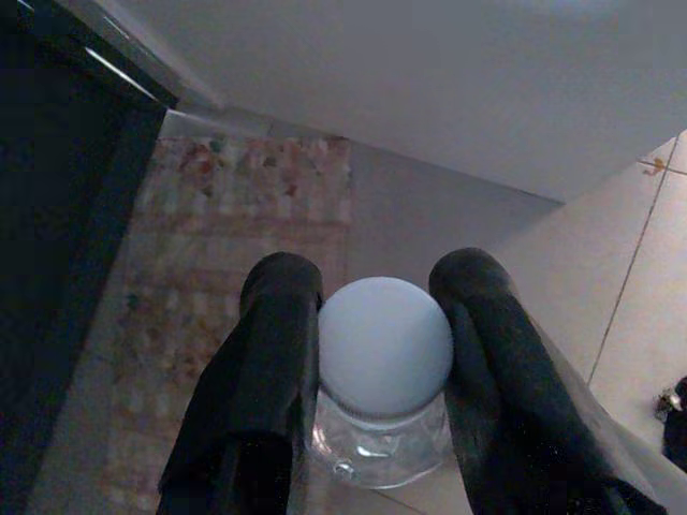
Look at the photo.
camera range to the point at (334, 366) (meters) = 0.078
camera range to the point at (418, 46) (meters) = 0.350
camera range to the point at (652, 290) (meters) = 0.588
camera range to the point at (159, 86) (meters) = 0.712
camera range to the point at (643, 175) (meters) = 0.611
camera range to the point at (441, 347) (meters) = 0.079
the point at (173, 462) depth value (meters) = 0.058
